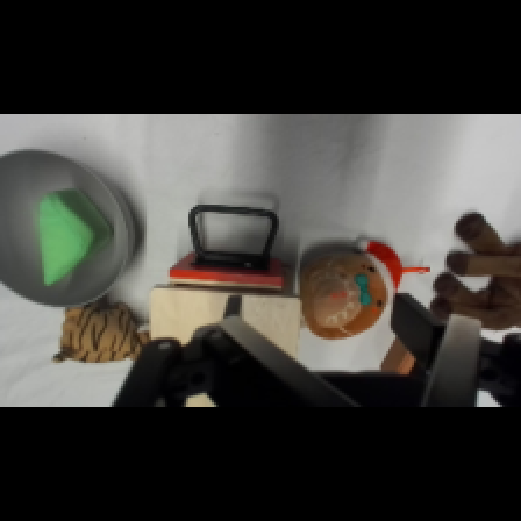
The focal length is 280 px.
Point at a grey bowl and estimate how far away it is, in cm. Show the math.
Position in the image: (110, 187)
Endpoints: (69, 159), (69, 305)
Span in the image = 305 - 159 = 146 px
Real span ≈ 17.7 cm
Distance = focal length · real span / span in the image = 280 · 17.7 / 146 = 33.9 cm
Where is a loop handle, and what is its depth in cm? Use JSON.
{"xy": [233, 238], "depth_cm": 37.7}
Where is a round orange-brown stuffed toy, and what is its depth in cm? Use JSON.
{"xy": [343, 291], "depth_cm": 31.7}
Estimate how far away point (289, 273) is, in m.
0.39
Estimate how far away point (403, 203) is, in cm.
36.6
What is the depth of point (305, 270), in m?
0.35
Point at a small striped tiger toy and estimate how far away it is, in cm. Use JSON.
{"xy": [98, 331], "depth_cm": 33.9}
